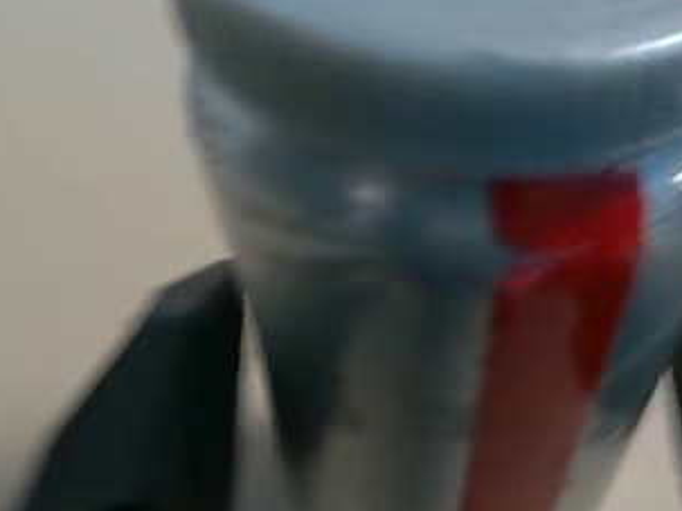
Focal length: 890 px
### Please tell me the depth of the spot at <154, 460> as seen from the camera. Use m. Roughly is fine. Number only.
0.08

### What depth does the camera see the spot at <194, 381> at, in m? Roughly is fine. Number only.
0.09

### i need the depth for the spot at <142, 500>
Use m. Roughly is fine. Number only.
0.08

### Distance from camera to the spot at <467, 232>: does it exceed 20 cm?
No.

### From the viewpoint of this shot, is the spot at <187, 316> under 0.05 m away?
No.

